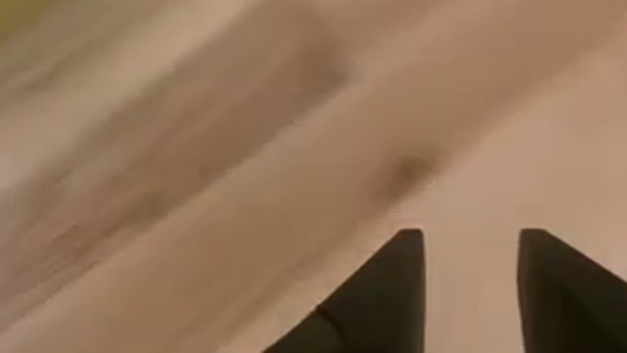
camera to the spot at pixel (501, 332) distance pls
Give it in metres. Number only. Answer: 0.237
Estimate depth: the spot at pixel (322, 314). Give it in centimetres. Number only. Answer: 7.4
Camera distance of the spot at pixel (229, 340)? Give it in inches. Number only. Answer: 8.3
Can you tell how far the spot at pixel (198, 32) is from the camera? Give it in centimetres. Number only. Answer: 20.4
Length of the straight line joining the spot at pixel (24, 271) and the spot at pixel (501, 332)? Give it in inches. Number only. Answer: 6.3
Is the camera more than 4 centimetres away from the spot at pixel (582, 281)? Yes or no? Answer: yes
